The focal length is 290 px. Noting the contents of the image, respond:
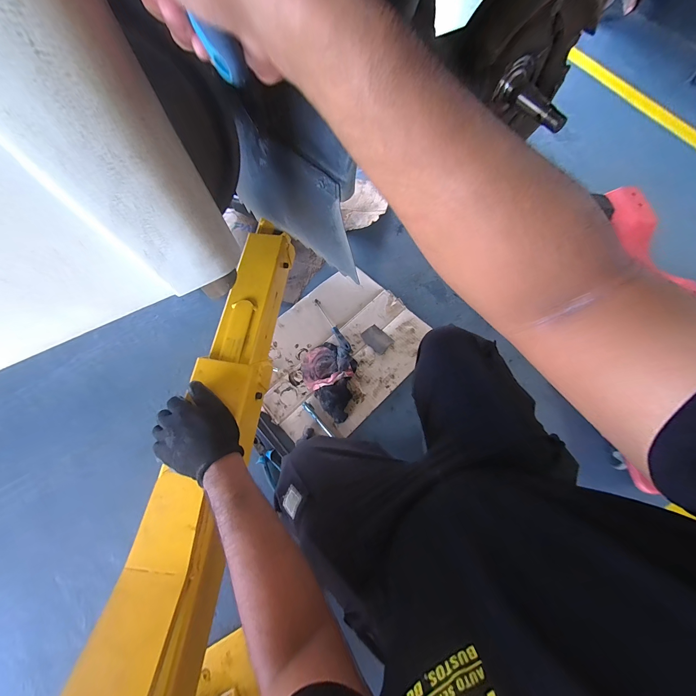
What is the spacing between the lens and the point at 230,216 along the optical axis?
46.03 inches

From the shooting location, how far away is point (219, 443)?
0.40 m

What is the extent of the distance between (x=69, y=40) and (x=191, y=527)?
1.538ft

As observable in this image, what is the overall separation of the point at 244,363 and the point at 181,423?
13.3 cm

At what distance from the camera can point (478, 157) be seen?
0.509ft

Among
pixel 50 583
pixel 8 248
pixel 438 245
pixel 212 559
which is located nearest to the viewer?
pixel 438 245

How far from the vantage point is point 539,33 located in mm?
484

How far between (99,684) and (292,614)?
20.9 cm

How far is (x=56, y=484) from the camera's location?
83.6 centimetres

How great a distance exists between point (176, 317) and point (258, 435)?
1.765ft

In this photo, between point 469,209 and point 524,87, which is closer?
point 469,209

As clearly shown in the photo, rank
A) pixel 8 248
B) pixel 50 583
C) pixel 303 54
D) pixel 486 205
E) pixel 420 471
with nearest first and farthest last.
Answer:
1. pixel 303 54
2. pixel 486 205
3. pixel 8 248
4. pixel 420 471
5. pixel 50 583

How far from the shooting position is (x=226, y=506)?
0.37m

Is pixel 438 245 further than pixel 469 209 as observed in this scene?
Yes

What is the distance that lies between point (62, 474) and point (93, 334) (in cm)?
44.1

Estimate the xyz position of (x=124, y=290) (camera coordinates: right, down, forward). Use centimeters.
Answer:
(-24.3, -6.2, 31.9)

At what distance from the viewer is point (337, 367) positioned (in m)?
0.93

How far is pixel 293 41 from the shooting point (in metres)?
0.14

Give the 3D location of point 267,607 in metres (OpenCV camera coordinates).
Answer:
(-0.088, 0.283, 0.320)

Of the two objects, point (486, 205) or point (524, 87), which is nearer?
point (486, 205)

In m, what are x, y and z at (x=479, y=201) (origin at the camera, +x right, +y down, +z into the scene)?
(0.073, -0.081, 0.163)

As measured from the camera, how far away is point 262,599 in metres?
0.32

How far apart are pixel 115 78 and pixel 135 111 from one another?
0.061ft
